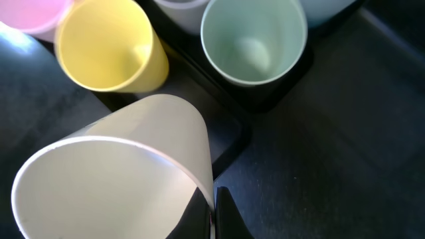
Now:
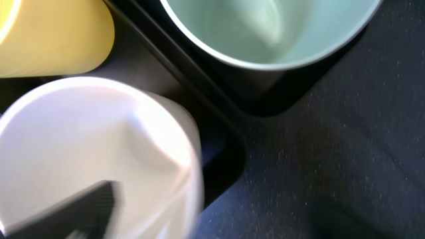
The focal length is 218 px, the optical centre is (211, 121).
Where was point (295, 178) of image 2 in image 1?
[283, 155]
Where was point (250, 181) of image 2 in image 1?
[253, 157]
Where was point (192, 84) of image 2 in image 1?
[215, 96]
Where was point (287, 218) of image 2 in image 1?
[280, 183]
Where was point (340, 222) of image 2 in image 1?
on the gripper
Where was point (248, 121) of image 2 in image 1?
[250, 118]
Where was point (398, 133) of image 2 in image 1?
[347, 122]
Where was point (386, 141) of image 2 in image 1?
[341, 128]
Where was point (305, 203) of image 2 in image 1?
[291, 172]
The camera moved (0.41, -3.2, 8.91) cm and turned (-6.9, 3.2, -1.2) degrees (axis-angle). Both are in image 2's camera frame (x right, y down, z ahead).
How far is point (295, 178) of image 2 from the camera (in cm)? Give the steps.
Match in image 1: (283, 155)
Lens distortion: small
Corrected for the turn = (283, 155) rotated by (6.9, -3.2, 1.2) degrees = (269, 129)
Parallax in y = 129 - 178 = -49 px
Pixels from centre = 129 - 121 = 8 px
Depth = (focal length * move down - pixels from centre * move ahead) / parallax = (218 * (-3.2) - 8 * 8.91) / (-49) = (-697.6 - 71.28) / (-49) = -768.88 / (-49) = 15.7 cm
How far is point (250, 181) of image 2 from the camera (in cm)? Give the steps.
Match in image 1: (253, 157)
Lens distortion: small
Corrected for the turn = (253, 157) rotated by (6.9, -3.2, 1.2) degrees = (240, 131)
Parallax in y = 131 - 181 = -50 px
Pixels from centre = 131 - 121 = 10 px
Depth = (focal length * move down - pixels from centre * move ahead) / parallax = (218 * (-3.2) - 10 * 8.91) / (-50) = (-697.6 - 89.1) / (-50) = -786.7 / (-50) = 15.7 cm
